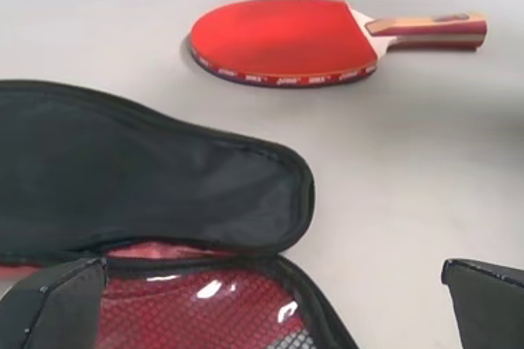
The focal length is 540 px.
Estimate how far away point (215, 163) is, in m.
0.330
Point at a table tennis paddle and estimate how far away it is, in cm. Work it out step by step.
Position in the image: (270, 42)
Edges: (189, 42), (483, 42)
Size in the image = 483 - 189 = 294 px
True size ≈ 24.5 cm
Distance from the camera = focal length × true size / size in the image = 540 × 24.5 / 294 = 45.0 cm
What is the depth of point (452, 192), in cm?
32.8
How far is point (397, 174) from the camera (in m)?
0.342
